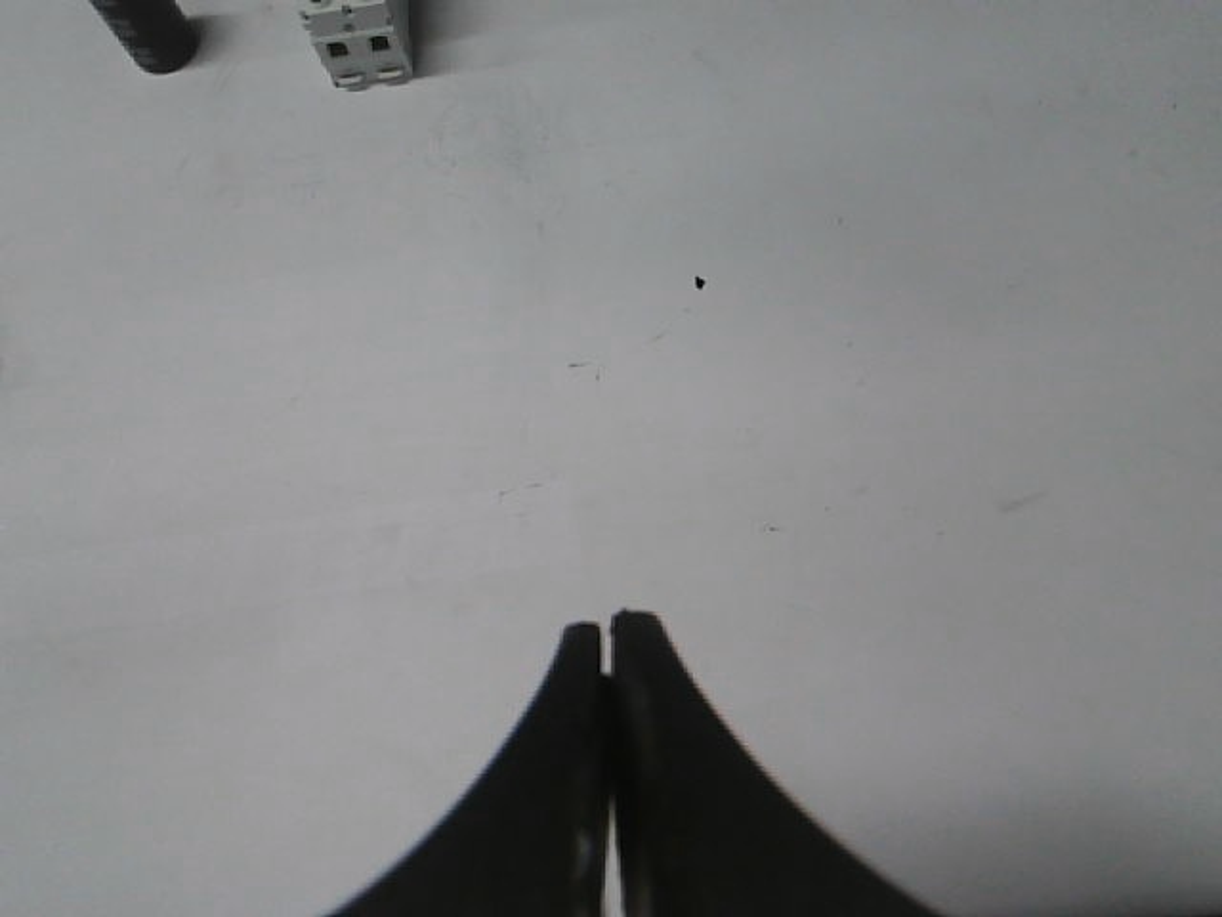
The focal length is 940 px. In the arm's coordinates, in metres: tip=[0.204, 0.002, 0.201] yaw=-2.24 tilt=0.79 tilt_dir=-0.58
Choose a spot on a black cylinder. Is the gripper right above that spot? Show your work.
Black cylinder: at (155, 29)
Going straight down, the gripper lands at: (689, 796)
Error right in the picture ≈ -0.207 m
Error up in the picture ≈ 0.307 m
Picture right, in the arm's axes = (cos(yaw), sin(yaw)) = (cos(-2.24), sin(-2.24)) = (-0.620, -0.784)
Picture up, in the arm's axes = (-sin(yaw), cos(yaw)) = (0.784, -0.620)
Move = error right × picture right + error up × picture up = -0.207 × (-0.620, -0.784) + 0.307 × (0.784, -0.620) = (0.369, -0.028) m
Target = tip + move = (0.204, 0.002) + (0.369, -0.028) = (0.573, -0.026) m
Distance to move = √(0.369² + (-0.028)²) = 0.370 m
Lined up (within 0.02 m)? 0.370 ≥ 0.02, so no
